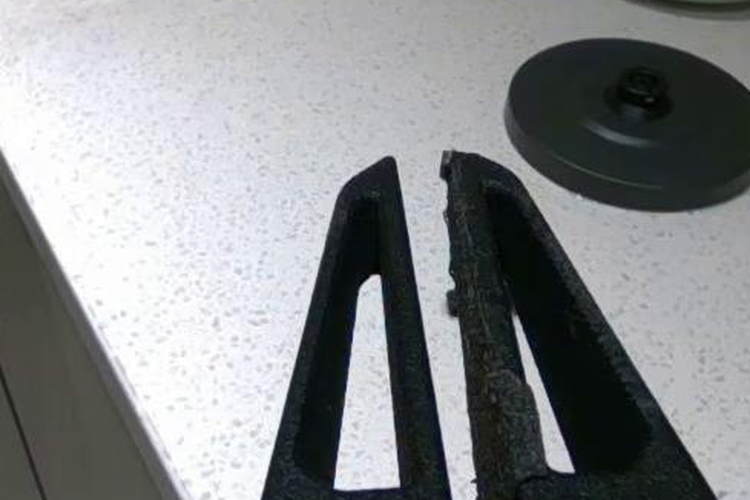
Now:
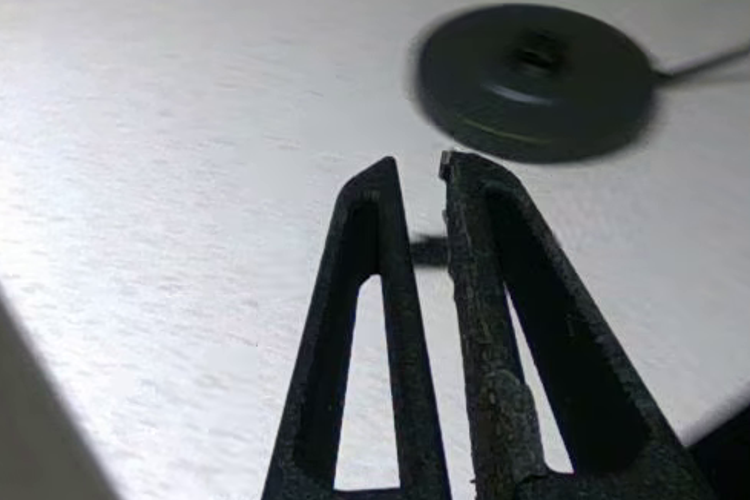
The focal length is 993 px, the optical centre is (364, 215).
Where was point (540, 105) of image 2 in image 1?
[642, 147]
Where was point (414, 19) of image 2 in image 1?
[510, 50]
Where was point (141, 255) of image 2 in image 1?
[230, 285]
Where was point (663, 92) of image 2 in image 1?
out of view
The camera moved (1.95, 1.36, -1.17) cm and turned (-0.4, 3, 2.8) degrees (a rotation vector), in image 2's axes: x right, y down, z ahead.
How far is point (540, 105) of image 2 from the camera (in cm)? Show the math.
Same point in image 1: (642, 147)
Lens distortion: small
With the camera's turn undone = (642, 147) rotated by (0.4, -3, -2.8) degrees = (583, 129)
Shift in x = 583 - 540 = 43 px
Pixels from centre = 583 - 364 = 219 px
Depth = (focal length * move right - pixels from centre * move ahead) / shift = (993 * 1.95 - 219 * (-1.17)) / 43 = (1936.35 - (-256.23)) / 43 = 2192.58 / 43 = 51.0 cm
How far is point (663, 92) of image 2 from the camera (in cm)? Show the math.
Same point in image 1: out of view, so can't triangulate
Depth ≈ 55.2 cm
